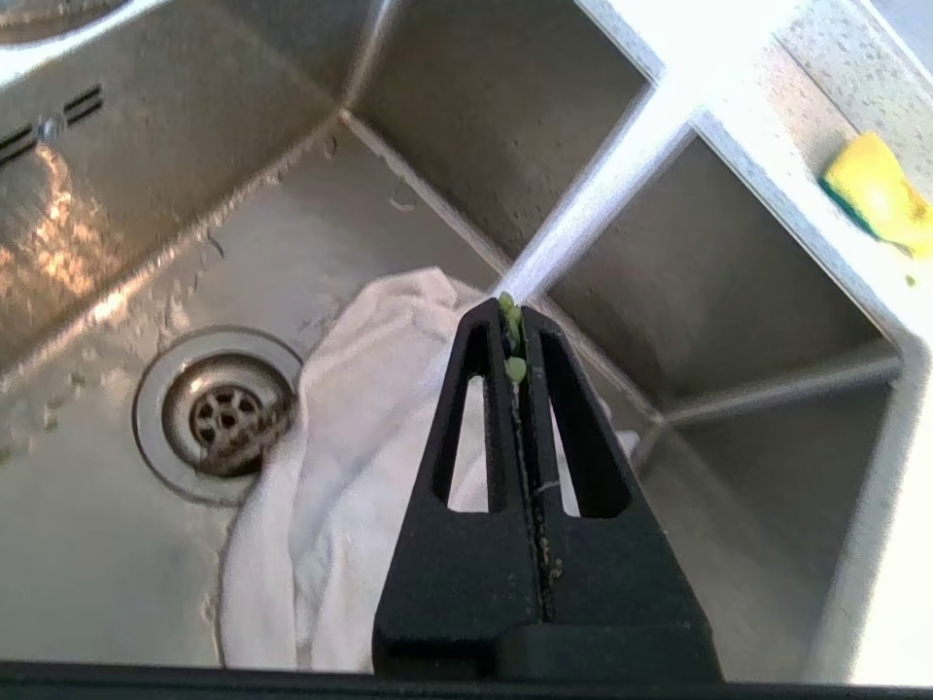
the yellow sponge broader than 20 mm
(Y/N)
Y

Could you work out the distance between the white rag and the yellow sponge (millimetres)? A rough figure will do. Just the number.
380

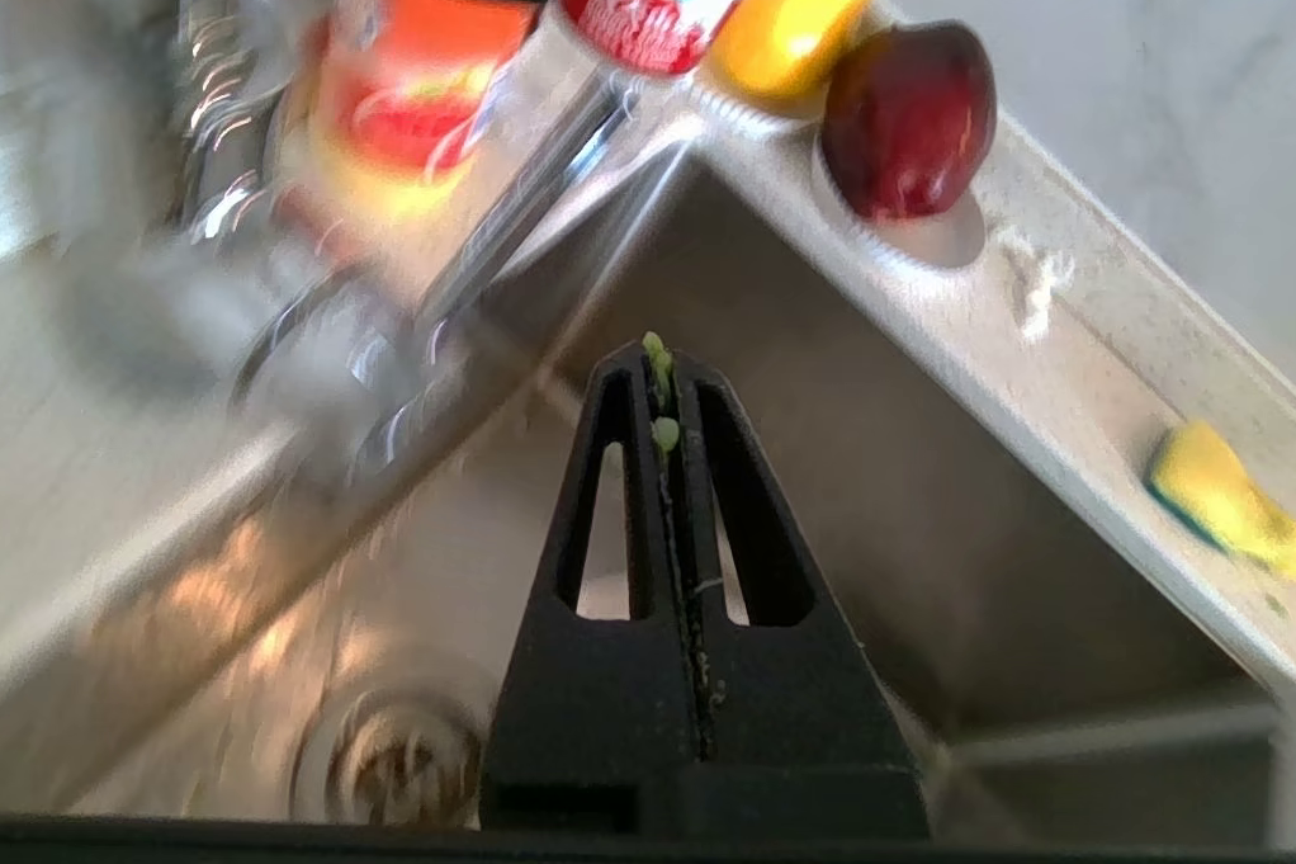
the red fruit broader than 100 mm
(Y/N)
N

